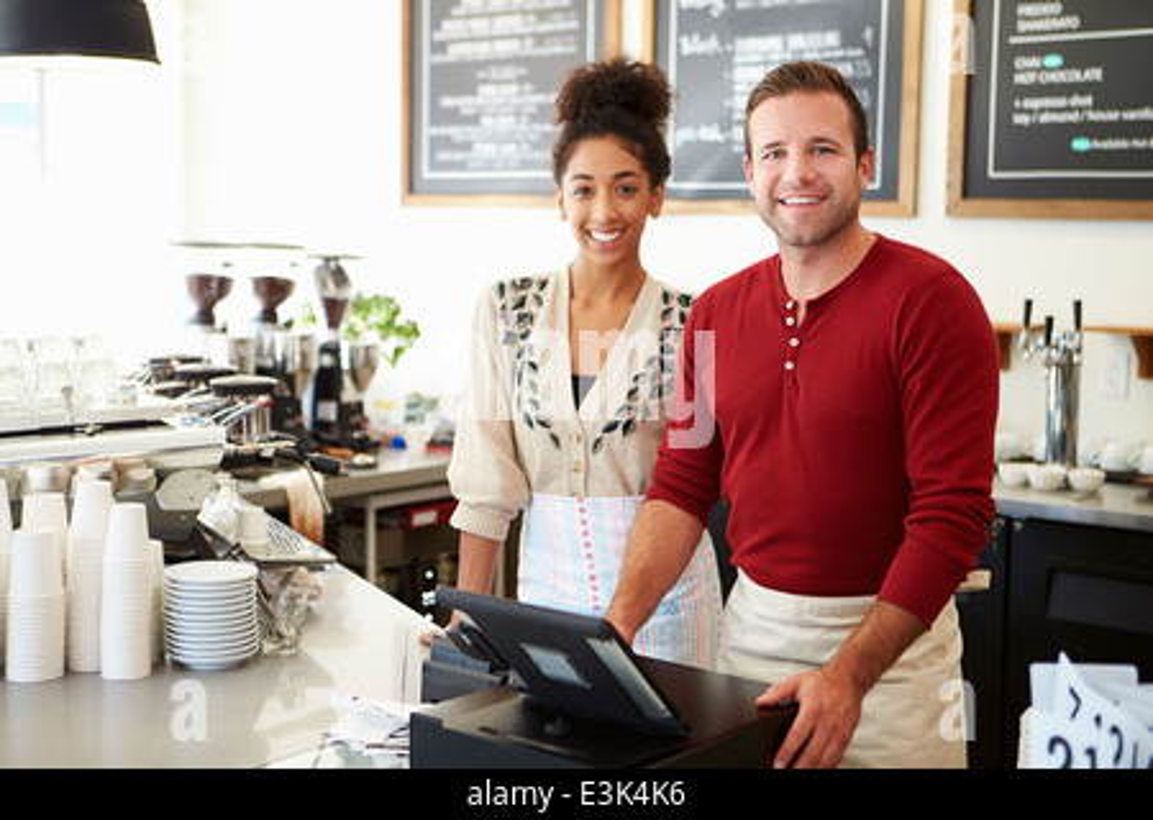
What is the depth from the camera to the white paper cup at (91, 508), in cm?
215.0
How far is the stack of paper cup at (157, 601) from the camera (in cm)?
218.2
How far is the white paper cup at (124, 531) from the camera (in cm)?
208.4
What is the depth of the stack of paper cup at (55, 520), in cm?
219.3
